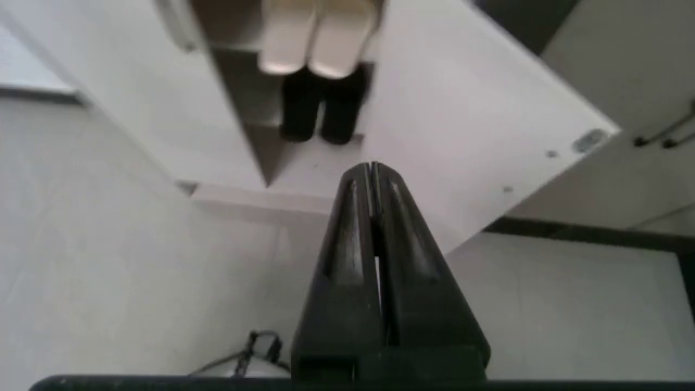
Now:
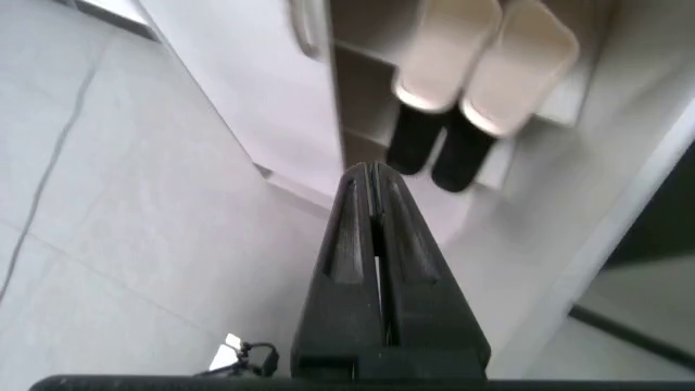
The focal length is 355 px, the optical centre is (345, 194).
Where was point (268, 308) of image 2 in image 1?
[223, 309]
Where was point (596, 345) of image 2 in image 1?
[497, 250]
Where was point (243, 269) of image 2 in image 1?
[190, 282]
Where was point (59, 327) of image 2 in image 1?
out of view
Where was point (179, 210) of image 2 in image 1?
[112, 247]
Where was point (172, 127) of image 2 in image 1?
[84, 174]
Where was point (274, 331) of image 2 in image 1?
[234, 328]
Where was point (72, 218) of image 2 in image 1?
out of view
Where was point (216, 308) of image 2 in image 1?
[173, 326]
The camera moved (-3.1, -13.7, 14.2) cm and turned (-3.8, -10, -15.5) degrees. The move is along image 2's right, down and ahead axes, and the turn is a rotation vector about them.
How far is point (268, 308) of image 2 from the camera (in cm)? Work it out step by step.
In image 1: (223, 309)
Lens distortion: small
With the camera's turn undone = (223, 309) rotated by (3.8, 10, 15.5) degrees = (269, 253)
Disparity in y = 253 - 308 = -55 px
Pixels from centre = 253 - 194 = 59 px
Depth = (focal length × move down - pixels from centre × move ahead) / disparity = (355 × (-13.7) - 59 × 14.2) / (-55) = (-4863.5 - 837.8) / (-55) = -5701.3 / (-55) = 103.7 cm
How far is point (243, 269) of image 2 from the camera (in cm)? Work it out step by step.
In image 1: (190, 282)
Lens distortion: small
With the camera's turn undone = (190, 282) rotated by (3.8, 10, 15.5) degrees = (247, 220)
Disparity in y = 220 - 269 = -49 px
Pixels from centre = 220 - 194 = 26 px
Depth = (focal length × move down - pixels from centre × move ahead) / disparity = (355 × (-13.7) - 26 × 14.2) / (-49) = (-4863.5 - 369.2) / (-49) = -5232.7 / (-49) = 106.8 cm
